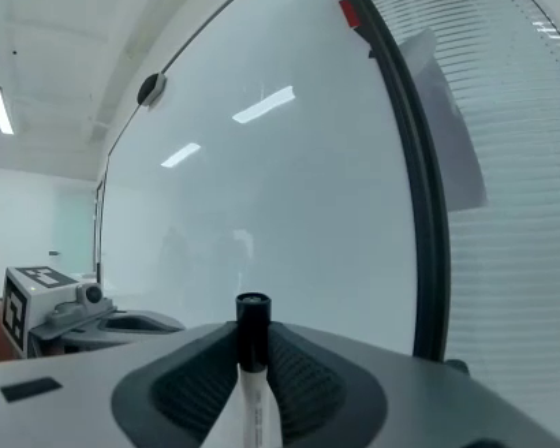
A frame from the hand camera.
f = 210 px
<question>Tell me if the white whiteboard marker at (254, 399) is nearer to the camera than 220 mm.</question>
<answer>Yes.</answer>
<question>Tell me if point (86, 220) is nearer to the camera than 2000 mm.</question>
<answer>No.</answer>
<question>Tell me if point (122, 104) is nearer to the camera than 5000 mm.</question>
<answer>Yes.</answer>
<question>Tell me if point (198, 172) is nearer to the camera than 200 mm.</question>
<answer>No.</answer>
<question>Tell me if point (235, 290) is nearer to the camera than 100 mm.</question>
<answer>No.</answer>
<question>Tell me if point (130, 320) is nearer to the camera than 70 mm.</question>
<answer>No.</answer>
